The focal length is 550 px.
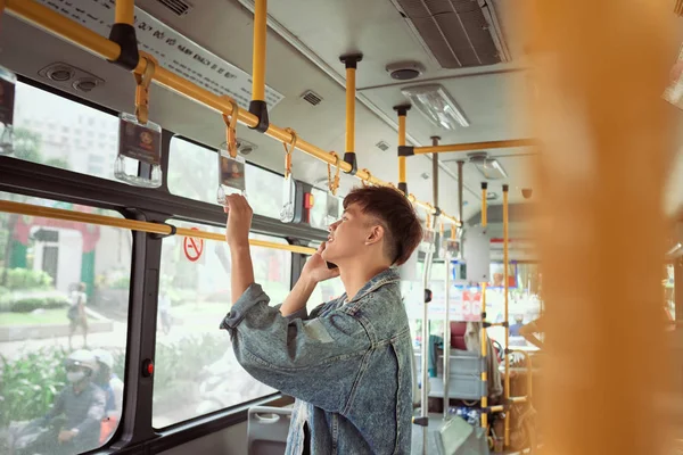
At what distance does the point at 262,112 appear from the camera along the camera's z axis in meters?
1.77

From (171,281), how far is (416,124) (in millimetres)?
2096

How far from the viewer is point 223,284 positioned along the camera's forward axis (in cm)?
360

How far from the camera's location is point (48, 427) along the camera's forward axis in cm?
241

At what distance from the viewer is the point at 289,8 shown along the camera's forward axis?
7.86 feet

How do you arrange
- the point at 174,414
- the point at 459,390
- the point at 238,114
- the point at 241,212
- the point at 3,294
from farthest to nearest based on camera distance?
the point at 459,390 > the point at 174,414 > the point at 3,294 > the point at 238,114 > the point at 241,212

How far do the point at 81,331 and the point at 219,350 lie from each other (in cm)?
118

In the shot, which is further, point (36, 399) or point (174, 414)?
point (174, 414)

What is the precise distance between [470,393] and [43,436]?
168 inches

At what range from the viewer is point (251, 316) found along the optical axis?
3.87 ft

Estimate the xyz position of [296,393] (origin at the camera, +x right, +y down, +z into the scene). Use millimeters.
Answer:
(-99, 365, 1205)

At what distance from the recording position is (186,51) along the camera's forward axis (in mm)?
2359

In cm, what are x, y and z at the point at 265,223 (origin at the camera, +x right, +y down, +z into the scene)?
(-53, -3, 383)

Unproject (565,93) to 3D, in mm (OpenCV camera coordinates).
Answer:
(133, -80, 325)

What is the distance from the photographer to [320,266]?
6.10ft

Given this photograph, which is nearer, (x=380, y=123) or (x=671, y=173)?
(x=671, y=173)

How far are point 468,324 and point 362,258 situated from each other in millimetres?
4840

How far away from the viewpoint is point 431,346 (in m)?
5.94

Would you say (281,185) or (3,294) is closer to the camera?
(3,294)

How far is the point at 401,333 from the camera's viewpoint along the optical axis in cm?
140

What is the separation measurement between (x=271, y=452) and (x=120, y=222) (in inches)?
62.5

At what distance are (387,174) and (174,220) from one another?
223 cm

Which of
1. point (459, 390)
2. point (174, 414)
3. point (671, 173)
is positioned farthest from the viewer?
point (459, 390)
